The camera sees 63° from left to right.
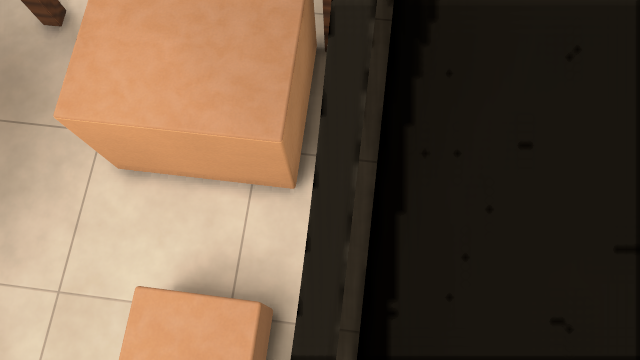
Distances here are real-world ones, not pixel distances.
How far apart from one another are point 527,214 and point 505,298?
0.094 feet

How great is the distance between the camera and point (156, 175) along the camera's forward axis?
4.734 feet

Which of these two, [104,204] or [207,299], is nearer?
[207,299]

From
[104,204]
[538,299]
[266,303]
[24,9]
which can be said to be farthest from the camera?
[24,9]

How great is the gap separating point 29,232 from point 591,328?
1.55 meters

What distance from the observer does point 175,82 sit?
1.13m

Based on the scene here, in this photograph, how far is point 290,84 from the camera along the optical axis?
1.12m

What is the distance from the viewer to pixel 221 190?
1.42 meters

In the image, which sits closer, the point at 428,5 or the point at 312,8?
the point at 428,5

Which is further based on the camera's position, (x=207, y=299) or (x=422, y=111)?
(x=207, y=299)

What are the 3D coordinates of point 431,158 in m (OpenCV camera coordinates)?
(0.076, -0.015, 0.357)

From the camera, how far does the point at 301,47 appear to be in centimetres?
120.8

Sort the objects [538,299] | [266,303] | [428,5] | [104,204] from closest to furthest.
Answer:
[538,299]
[428,5]
[266,303]
[104,204]

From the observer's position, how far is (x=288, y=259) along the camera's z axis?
136.2cm

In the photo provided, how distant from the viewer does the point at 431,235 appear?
1.043ft

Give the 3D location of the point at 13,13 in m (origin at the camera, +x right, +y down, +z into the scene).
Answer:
(-0.944, -0.513, 1.617)

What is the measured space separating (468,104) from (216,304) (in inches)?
37.93

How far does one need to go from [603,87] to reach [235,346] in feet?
3.52

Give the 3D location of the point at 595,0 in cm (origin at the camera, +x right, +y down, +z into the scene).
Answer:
(6.2, -4.0, 11.8)

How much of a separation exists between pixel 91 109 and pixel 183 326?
19.72 inches

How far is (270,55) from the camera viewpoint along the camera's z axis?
1.15m

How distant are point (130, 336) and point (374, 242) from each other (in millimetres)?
549

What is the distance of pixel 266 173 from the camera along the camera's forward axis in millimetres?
1306
